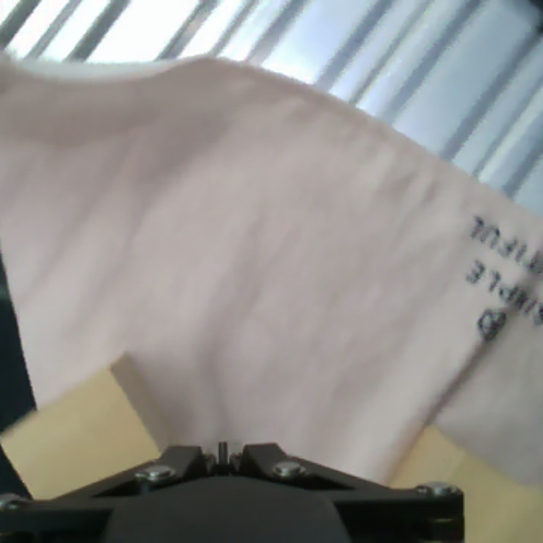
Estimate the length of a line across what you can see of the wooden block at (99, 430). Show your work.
Physical span ≈ 7.1 cm
Endpoints: (22, 479), (151, 399)
Span in the image = √((151 − 22)² + (479 − 399)²) = 152 px
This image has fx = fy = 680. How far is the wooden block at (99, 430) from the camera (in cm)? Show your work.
Distance = focal length × physical span / span in the image = 680 × 7.1 / 152 = 31.8 cm
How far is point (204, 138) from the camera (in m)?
0.377
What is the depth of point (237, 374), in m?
0.376
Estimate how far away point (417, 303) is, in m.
0.377
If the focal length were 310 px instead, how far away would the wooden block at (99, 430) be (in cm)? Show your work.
Distance = focal length × physical span / span in the image = 310 × 7.1 / 152 = 14.5 cm
